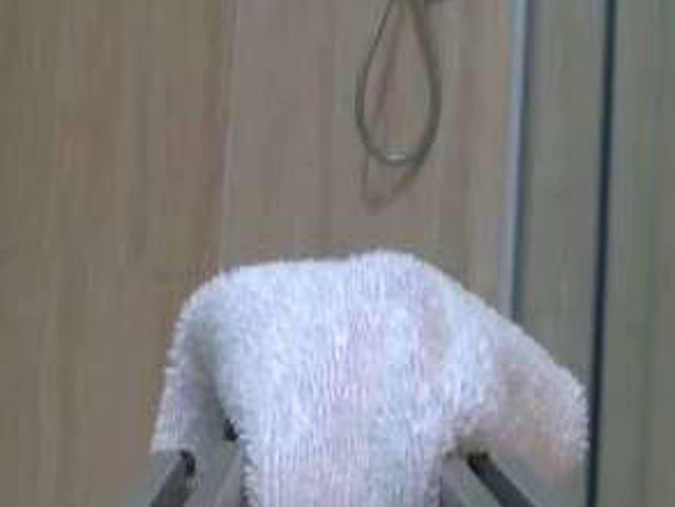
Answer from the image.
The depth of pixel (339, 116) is 48.0 inches.
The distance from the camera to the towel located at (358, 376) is 7.9 inches.
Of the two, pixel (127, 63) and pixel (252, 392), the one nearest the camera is pixel (252, 392).
